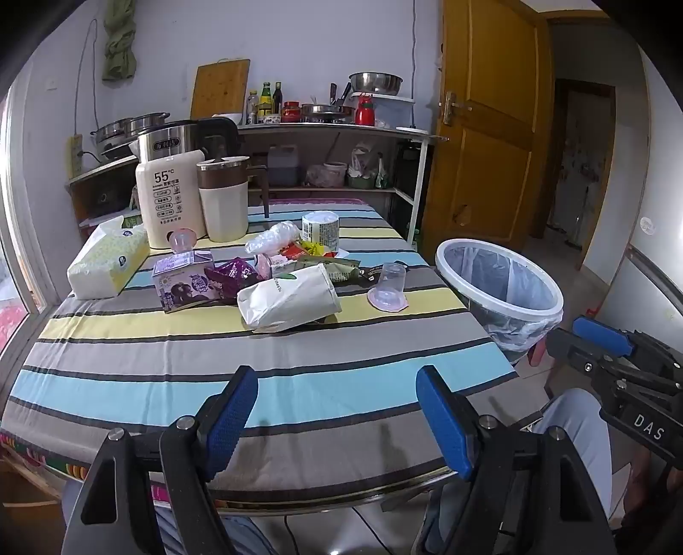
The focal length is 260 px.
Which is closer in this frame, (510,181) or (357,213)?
(357,213)

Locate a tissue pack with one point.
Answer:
(107, 264)

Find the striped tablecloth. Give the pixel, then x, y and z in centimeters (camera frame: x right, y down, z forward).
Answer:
[179, 354], at (-14.8, 5.2, 20.9)

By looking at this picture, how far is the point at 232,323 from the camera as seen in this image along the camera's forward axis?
25.2 cm

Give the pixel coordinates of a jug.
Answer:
[224, 198]

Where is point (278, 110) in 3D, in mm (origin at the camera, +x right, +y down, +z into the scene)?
(-313, -983, 1093)

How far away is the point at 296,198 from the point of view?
1305mm

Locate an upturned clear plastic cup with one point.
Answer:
(391, 286)

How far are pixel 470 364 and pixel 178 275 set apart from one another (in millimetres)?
309

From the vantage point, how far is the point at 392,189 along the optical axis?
4.363 feet

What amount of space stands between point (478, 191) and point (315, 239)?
1.29 metres

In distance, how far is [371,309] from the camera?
0.28 metres

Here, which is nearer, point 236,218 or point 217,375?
point 217,375

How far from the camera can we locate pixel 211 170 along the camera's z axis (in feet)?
1.10

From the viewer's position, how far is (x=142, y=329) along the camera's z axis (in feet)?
0.75

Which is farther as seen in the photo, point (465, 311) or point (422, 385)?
point (465, 311)

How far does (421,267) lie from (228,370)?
290 millimetres

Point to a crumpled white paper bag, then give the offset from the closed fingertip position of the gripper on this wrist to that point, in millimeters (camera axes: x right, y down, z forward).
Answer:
[288, 296], offset (-42, -36, 91)

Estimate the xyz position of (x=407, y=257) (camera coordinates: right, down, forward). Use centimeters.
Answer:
(10.6, -6.3, 39.2)

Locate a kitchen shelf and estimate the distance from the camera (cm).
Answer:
(333,128), 91.9 cm

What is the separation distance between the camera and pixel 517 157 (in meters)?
1.09

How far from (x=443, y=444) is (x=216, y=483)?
140 millimetres

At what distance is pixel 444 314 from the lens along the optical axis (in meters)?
0.28
